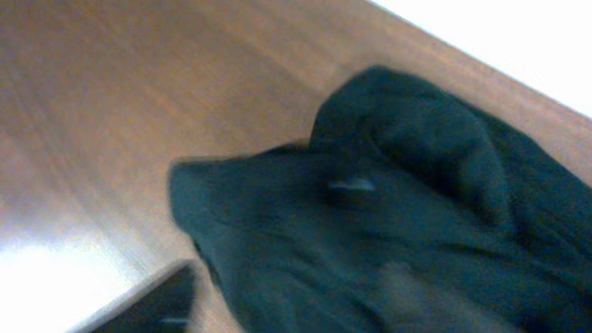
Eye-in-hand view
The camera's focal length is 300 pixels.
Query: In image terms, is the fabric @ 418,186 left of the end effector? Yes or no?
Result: No
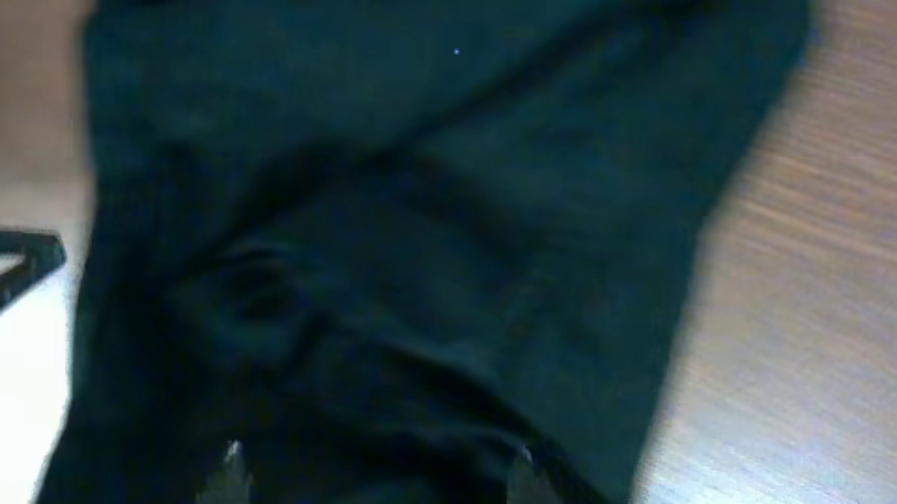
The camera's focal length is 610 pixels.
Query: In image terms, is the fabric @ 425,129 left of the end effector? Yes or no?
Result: No
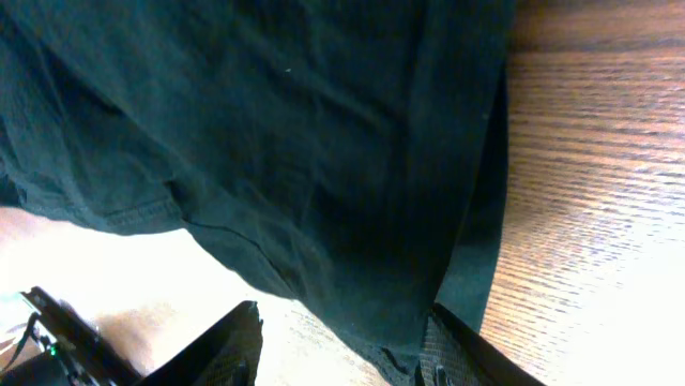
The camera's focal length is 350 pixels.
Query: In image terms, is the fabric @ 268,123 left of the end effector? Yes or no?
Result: Yes
